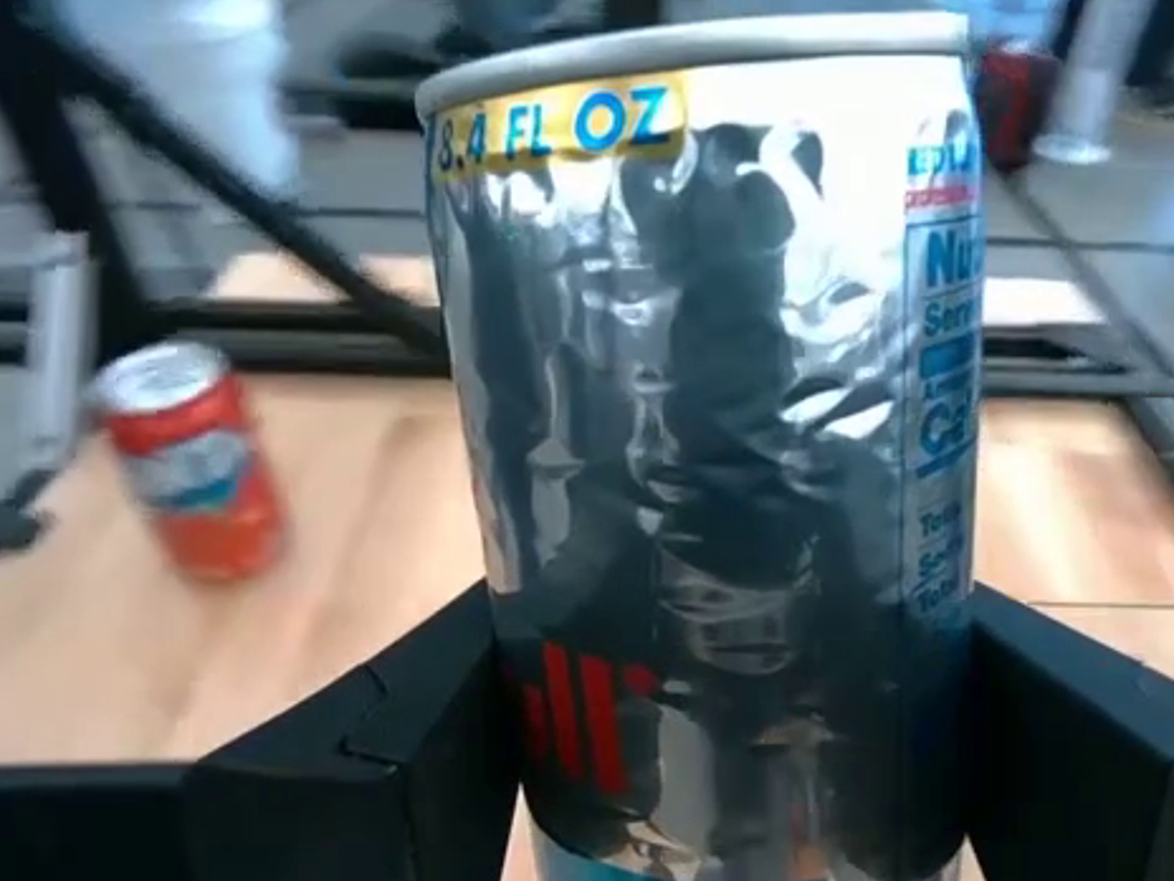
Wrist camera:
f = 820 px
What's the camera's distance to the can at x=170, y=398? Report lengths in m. 0.382 m
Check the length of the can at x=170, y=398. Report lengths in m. 0.130 m
